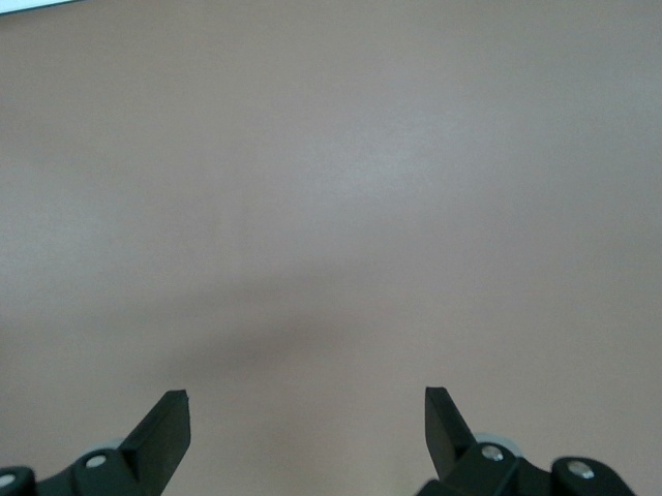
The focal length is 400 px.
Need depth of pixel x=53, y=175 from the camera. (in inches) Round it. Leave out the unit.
24

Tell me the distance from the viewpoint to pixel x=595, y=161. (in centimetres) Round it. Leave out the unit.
60

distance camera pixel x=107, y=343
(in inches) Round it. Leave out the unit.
25

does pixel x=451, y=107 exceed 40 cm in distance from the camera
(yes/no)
Yes

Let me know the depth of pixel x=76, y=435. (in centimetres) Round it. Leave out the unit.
65

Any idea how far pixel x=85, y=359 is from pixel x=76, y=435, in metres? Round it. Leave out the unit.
0.13

